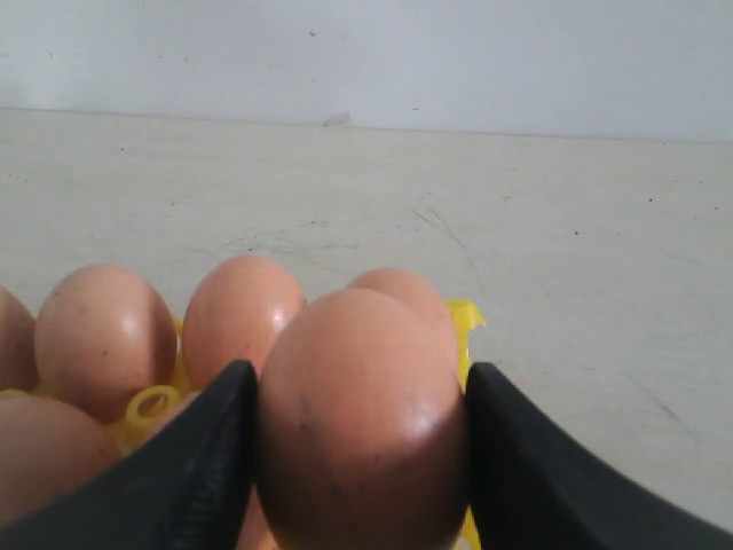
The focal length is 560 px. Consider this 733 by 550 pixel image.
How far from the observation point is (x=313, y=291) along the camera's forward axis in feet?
0.90

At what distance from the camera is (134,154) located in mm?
390

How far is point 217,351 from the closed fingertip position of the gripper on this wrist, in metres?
0.06

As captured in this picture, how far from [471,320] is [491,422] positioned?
0.10 metres

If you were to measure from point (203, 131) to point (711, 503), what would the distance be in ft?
1.20

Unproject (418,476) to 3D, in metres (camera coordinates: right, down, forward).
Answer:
(0.008, 0.035, 0.088)

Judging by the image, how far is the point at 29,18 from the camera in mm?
405

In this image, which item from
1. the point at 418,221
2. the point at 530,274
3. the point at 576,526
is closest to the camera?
the point at 576,526

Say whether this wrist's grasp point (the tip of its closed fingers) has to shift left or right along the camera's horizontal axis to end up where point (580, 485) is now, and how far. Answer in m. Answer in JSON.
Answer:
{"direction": "right", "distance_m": 0.029}

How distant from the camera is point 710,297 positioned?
25.7 centimetres

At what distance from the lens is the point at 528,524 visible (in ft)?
0.26

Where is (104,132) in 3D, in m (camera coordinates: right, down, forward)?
(-0.191, -0.087, 0.418)

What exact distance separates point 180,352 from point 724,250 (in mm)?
258

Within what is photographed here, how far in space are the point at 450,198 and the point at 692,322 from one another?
13.8 centimetres

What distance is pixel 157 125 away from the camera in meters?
0.42

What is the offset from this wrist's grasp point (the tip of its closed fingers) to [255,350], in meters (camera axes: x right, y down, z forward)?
(-0.031, -0.003, 0.042)

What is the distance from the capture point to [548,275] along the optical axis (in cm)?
27.4

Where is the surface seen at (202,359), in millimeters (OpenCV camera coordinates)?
(-47, 32, 165)

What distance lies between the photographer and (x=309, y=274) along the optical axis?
285 millimetres

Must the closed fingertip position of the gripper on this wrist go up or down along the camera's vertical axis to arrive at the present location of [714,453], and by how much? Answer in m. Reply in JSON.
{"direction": "down", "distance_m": 0.039}

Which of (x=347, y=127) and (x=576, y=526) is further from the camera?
(x=347, y=127)

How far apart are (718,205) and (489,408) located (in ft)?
0.90

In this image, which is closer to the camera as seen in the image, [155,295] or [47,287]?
[155,295]

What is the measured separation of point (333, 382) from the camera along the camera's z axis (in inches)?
3.61

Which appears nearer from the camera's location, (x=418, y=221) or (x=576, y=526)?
(x=576, y=526)

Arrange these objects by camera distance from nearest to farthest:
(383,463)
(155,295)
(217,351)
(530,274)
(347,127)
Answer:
(383,463) < (217,351) < (155,295) < (530,274) < (347,127)

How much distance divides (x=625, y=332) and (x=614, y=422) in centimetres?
4.7
